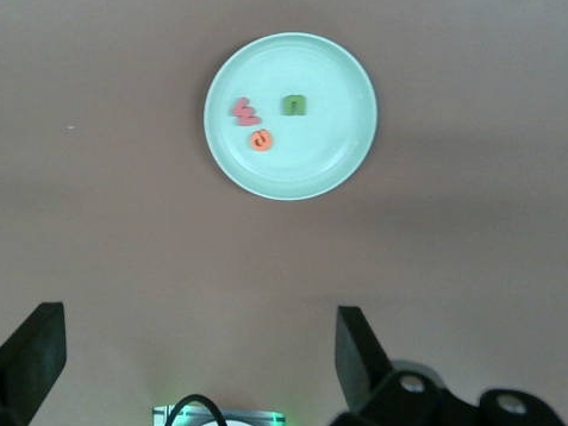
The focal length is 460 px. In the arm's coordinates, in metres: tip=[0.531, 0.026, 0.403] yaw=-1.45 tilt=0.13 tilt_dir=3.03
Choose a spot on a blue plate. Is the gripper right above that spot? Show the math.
Blue plate: at (310, 151)
Where the gripper would land: (232, 116)
Error right in the picture ≈ 0.094 m
Error up in the picture ≈ -0.045 m
Picture right, in the arm's axes = (cos(yaw), sin(yaw)) = (cos(-1.45), sin(-1.45)) = (0.121, -0.993)
Picture up, in the arm's axes = (-sin(yaw), cos(yaw)) = (0.993, 0.121)
Move = error right × picture right + error up × picture up = 0.094 × (0.121, -0.993) + (-0.045) × (0.993, 0.121) = (-0.033, -0.099) m
New position = tip + move = (0.531, 0.026) + (-0.033, -0.099) = (0.498, -0.073) m
Distance to move = √((-0.033)² + (-0.099)²) = 0.104 m
Lined up (within 0.02 m)? 0.104 ≥ 0.02, so no
